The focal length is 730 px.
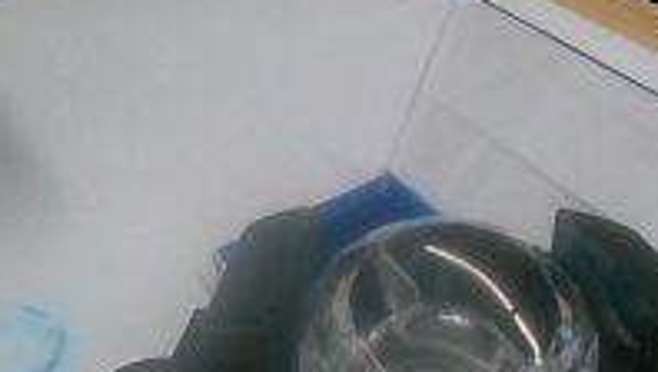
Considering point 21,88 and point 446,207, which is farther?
point 21,88

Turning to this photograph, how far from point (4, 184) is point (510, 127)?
0.225 metres

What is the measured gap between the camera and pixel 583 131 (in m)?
0.253

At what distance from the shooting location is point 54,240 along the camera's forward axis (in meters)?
0.308

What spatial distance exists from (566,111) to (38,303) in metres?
0.210

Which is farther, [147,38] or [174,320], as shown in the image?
[147,38]

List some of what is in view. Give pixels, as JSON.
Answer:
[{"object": "clear faceted knob", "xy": [443, 357]}]

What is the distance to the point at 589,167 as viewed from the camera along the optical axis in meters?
0.253

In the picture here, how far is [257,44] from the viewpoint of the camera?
0.438m

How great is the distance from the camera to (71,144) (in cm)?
36.1

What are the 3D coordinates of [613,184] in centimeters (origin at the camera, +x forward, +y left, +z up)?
(24.7, -9.9, 0.1)

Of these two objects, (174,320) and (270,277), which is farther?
(174,320)

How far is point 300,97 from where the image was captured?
395 mm

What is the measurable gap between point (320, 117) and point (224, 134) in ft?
0.165

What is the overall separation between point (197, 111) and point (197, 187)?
0.063 meters

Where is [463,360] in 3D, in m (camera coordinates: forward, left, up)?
(0.083, -0.016, -0.020)

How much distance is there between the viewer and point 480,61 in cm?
28.1

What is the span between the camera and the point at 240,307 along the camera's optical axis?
0.079 metres
